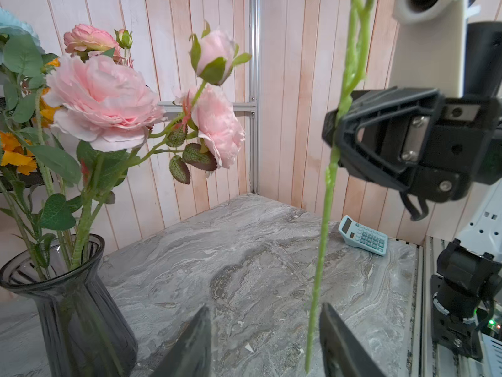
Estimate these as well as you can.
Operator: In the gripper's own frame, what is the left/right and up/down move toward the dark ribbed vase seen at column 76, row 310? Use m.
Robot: left: 0.235 m, down: 0.153 m
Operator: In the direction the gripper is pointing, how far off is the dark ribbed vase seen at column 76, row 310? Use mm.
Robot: about 110 mm
